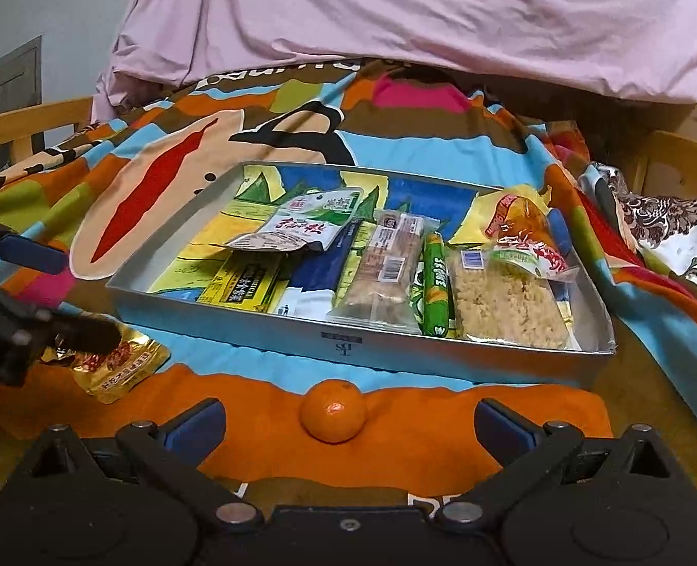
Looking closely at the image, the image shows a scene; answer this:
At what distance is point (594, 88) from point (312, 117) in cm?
45.7

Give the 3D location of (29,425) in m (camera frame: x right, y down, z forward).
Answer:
(-0.186, 0.079, 0.155)

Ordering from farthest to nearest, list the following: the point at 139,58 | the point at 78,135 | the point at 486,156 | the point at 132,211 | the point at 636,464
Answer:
the point at 139,58
the point at 78,135
the point at 486,156
the point at 132,211
the point at 636,464

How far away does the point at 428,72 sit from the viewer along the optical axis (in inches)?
22.76

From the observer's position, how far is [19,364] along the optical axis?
0.096 metres

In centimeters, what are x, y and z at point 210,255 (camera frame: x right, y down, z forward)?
(-12.8, -2.6, 34.2)

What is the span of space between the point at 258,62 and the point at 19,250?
0.592 metres

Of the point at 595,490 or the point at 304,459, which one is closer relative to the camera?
the point at 595,490

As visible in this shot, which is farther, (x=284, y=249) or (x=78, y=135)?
(x=78, y=135)

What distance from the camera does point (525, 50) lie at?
1.632 feet

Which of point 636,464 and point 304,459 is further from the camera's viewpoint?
point 304,459

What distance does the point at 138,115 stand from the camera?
63.4 centimetres

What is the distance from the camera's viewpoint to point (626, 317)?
0.822 ft

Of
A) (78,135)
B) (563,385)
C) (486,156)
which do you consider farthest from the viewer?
(78,135)

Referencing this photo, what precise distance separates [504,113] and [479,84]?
0.085m

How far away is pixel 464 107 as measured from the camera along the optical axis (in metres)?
0.515

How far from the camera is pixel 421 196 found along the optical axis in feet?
1.369

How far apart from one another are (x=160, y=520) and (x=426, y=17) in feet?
2.361

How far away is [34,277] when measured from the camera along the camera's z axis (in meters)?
0.260

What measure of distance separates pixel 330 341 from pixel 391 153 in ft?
1.066

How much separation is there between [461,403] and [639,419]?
0.115 m

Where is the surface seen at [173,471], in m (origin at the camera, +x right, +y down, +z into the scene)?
(-0.034, 0.036, 0.063)

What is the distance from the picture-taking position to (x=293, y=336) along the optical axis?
23.3 centimetres
